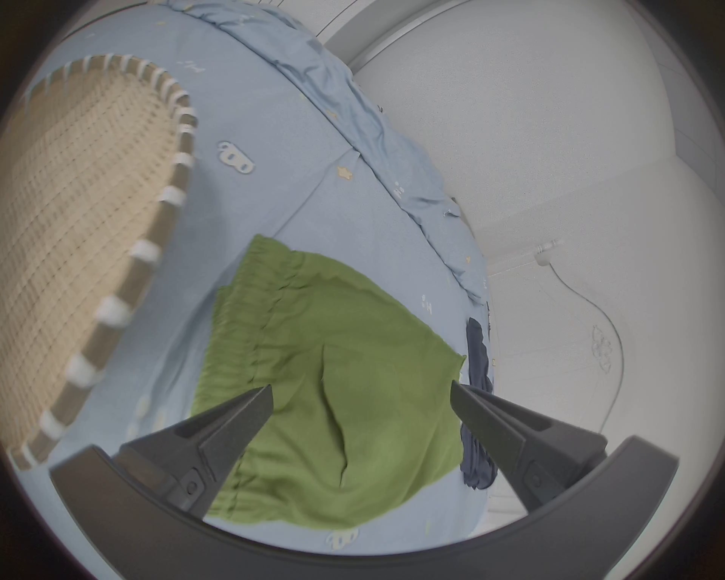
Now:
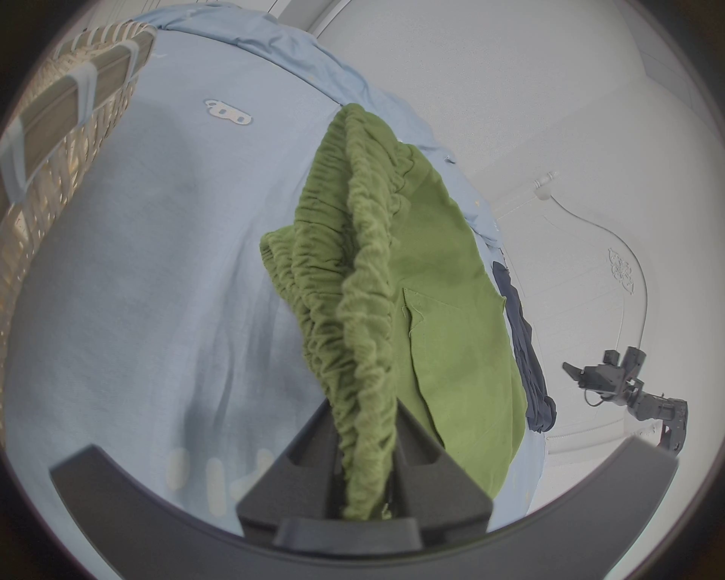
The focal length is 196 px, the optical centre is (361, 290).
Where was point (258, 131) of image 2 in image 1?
[254, 182]
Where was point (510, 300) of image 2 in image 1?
[476, 358]
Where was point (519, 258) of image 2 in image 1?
[504, 317]
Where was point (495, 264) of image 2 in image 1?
[471, 320]
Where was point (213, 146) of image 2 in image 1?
[213, 196]
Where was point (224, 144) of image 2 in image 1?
[221, 194]
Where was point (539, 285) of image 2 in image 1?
[517, 348]
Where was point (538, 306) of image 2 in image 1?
[511, 368]
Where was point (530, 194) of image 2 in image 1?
[530, 258]
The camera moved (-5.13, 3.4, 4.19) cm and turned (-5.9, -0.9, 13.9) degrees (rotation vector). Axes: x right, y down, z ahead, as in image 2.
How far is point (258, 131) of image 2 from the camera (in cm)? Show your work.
Match in image 1: (254, 182)
Lens distortion: too large to triangulate
Depth ≈ 12.9 cm
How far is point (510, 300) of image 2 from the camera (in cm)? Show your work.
Match in image 1: (476, 358)
Lens distortion: too large to triangulate
Depth ≈ 51.0 cm
